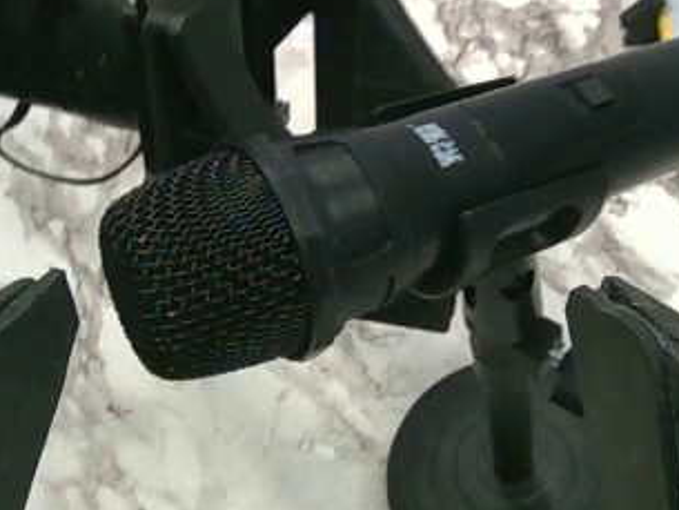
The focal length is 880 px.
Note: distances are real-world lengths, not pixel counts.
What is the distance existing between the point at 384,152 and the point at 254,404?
278mm

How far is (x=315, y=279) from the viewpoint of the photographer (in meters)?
0.169

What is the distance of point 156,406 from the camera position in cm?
45.0

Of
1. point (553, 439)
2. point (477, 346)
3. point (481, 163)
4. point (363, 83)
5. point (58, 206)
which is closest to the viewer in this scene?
point (481, 163)

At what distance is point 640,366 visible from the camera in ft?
0.387

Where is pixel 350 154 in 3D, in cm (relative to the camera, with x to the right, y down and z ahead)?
(0.2, -2.1, 18.2)

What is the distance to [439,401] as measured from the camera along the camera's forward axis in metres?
0.409

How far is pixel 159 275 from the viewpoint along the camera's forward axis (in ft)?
0.548

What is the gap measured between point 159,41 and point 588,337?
4.88 inches

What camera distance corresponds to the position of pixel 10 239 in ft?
1.754

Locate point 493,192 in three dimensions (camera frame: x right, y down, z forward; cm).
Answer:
(3.4, -1.4, 19.3)

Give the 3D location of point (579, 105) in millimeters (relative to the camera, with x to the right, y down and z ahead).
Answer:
(58, -36, 207)

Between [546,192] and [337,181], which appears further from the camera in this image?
[546,192]

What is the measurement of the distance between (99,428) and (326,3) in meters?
0.260

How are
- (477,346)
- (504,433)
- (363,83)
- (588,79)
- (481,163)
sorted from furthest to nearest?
(504,433) → (363,83) → (477,346) → (588,79) → (481,163)

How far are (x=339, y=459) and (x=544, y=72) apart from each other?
0.881 ft

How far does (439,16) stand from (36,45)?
0.362m

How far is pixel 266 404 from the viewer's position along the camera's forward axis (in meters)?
0.439

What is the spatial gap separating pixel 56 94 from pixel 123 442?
22.0 cm

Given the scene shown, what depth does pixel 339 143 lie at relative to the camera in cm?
18.4

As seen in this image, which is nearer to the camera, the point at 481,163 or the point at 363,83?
the point at 481,163

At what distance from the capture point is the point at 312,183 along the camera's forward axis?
17.2 cm

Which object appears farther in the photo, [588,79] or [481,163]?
[588,79]
